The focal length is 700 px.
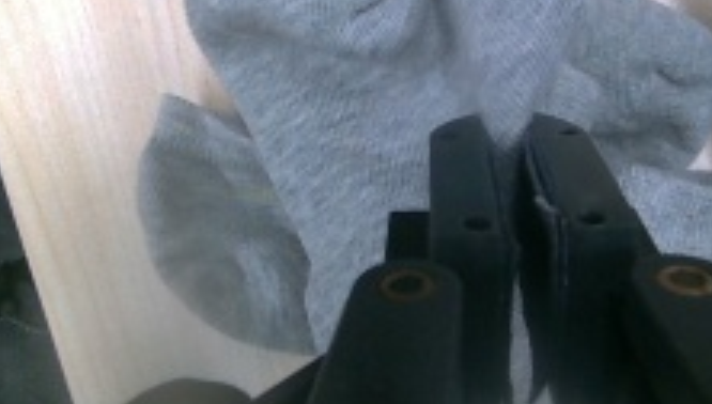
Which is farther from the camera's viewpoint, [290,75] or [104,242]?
[104,242]

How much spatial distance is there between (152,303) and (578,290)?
15.0 centimetres

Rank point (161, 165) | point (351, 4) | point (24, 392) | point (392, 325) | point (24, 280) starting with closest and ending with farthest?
point (392, 325) → point (351, 4) → point (161, 165) → point (24, 392) → point (24, 280)

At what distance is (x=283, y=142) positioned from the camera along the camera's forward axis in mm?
154

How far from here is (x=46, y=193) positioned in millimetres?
204

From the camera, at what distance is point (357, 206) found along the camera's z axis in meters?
0.151

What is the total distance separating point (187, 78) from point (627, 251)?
0.144 metres

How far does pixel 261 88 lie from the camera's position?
0.152m

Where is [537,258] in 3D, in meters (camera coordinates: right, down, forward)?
(0.022, 0.007, 0.085)

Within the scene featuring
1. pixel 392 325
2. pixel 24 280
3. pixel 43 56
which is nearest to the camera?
pixel 392 325

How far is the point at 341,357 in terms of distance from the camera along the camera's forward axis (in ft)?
0.208

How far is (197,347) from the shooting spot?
7.98 inches

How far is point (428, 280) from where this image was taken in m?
0.073

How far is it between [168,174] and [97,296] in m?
0.051

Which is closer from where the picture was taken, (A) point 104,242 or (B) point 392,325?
(B) point 392,325

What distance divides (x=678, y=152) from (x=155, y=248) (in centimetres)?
12.7

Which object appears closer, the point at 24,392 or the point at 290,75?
the point at 290,75

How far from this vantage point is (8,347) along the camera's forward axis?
35.4 centimetres

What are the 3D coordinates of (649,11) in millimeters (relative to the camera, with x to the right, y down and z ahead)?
(68, -44, 151)

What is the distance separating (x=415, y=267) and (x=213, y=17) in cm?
8.7

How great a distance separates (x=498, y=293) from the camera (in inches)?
3.08

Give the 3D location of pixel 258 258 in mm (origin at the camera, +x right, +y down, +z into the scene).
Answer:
(-23, 13, 178)

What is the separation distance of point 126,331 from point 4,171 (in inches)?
2.19
